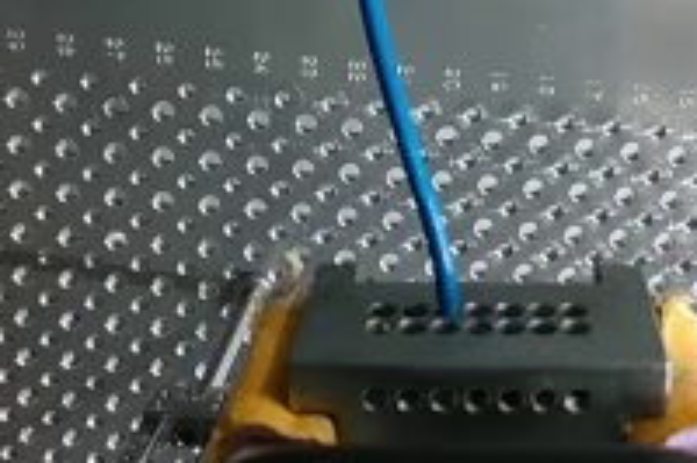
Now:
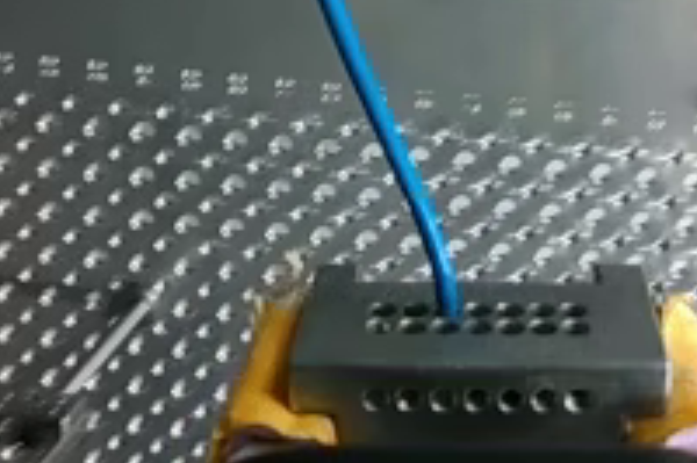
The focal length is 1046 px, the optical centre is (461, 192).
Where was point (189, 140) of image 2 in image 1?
[304, 128]
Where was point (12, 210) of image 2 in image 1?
[119, 200]
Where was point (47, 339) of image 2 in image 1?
[152, 329]
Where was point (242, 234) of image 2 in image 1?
[355, 223]
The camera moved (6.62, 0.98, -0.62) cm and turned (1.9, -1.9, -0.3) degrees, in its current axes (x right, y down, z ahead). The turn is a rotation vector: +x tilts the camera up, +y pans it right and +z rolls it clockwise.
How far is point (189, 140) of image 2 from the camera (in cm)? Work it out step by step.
Match in image 1: (304, 128)
Lens distortion: small
Without the rotation = (304, 128) rotated by (-1.9, 1.9, 0.3) degrees = (340, 162)
Disparity in x = 340 - 189 = 151 px
Pixels from centre = 340 - 461 = -121 px
Depth = (focal length * move right - pixels from centre * move ahead) / disparity = (1046 * 6.62 - (-121) * (-0.62)) / 151 = (6924.52 - 75.02) / 151 = 6849.5 / 151 = 45.4 cm
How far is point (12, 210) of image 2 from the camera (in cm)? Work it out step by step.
Match in image 1: (119, 200)
Lens distortion: small
Without the rotation = (119, 200) rotated by (-1.9, 1.9, 0.3) degrees = (157, 233)
Disparity in x = 157 - 12 = 145 px
Pixels from centre = 157 - 461 = -304 px
Depth = (focal length * move right - pixels from centre * move ahead) / disparity = (1046 * 6.62 - (-304) * (-0.62)) / 145 = (6924.52 - 188.48) / 145 = 6736.04 / 145 = 46.5 cm
